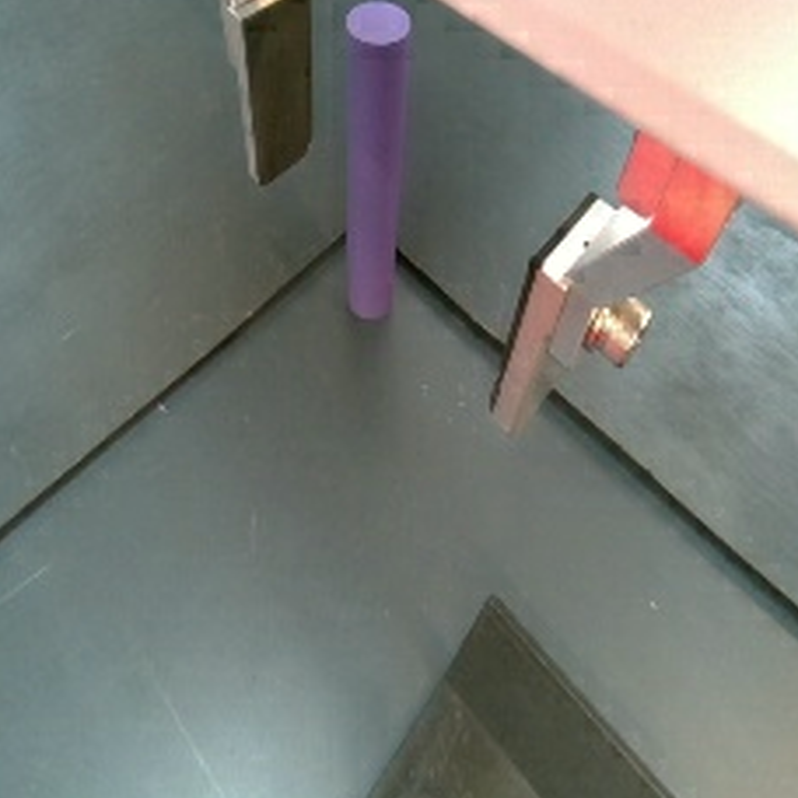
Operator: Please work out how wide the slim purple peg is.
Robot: 1.1 inches.
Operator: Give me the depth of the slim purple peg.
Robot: 11.8 inches.
